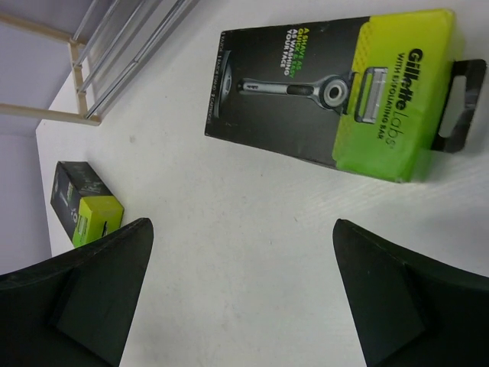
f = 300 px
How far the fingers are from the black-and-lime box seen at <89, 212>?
40.2 cm
